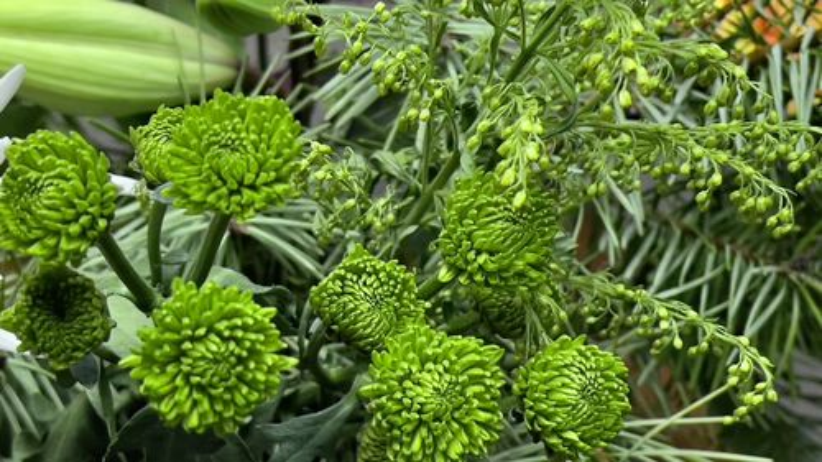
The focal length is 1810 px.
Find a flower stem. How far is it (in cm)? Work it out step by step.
Pixel: (155, 240)
Opposite edges: (155, 286), (157, 201)
Size in the image = √((157 − 155)² + (286 − 201)²) = 85 px
Actual size ≈ 2.3 cm
Distance from the camera = focal length × actual size ÷ size in the image = 1810 × 2.3 ÷ 85 = 49.0 cm
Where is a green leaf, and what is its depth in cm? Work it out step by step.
Pixel: (125, 326)
Opposite edges: (122, 357), (125, 298)
Size in the image = √((125 − 122)² + (357 − 298)²) = 59 px
Actual size ≈ 1.6 cm
Distance from the camera = focal length × actual size ÷ size in the image = 1810 × 1.6 ÷ 59 = 49.1 cm
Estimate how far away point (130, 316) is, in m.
0.493
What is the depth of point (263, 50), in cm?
73.2
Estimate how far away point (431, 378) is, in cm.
43.9
